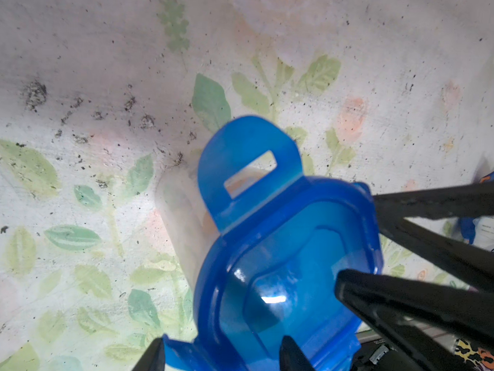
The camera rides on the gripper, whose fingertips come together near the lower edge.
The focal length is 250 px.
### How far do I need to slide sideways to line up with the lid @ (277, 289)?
Probably 21 millimeters to the right.

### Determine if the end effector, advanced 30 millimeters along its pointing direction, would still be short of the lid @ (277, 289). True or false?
false

